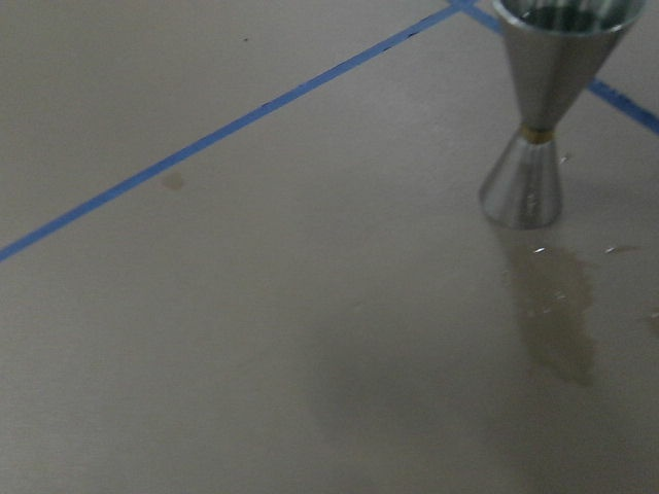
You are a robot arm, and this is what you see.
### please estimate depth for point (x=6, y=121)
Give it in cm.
36.3 centimeters

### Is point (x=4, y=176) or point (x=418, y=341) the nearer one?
point (x=418, y=341)

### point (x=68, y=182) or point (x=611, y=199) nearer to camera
point (x=611, y=199)

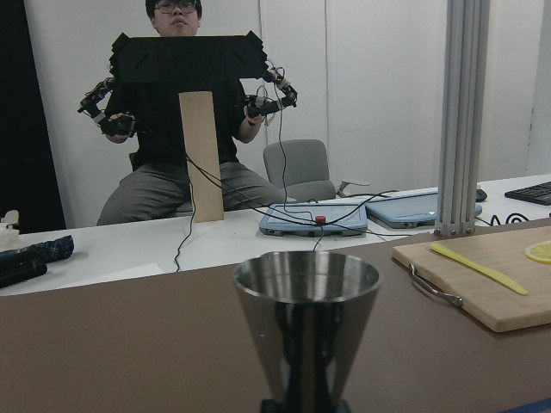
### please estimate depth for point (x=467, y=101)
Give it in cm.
67.0 centimeters

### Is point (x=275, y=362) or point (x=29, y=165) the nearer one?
point (x=275, y=362)

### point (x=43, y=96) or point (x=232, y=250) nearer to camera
point (x=232, y=250)

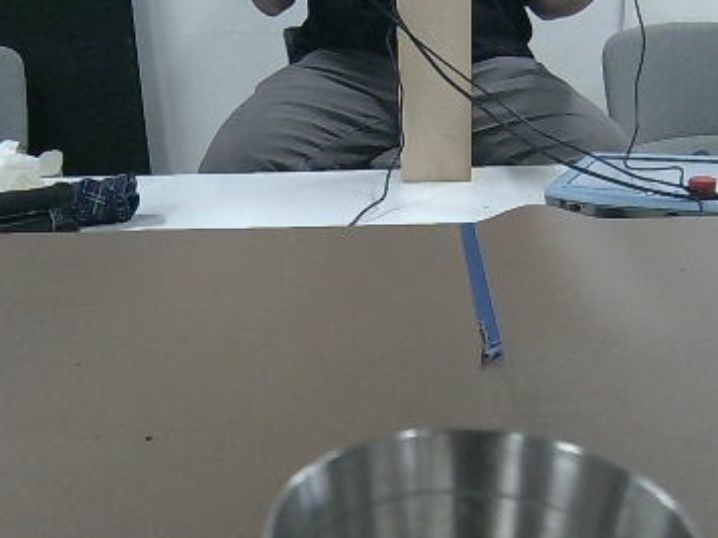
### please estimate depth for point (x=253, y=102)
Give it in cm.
148.2 centimeters

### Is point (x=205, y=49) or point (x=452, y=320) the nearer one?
point (x=452, y=320)

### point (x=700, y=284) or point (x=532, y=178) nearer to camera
point (x=700, y=284)

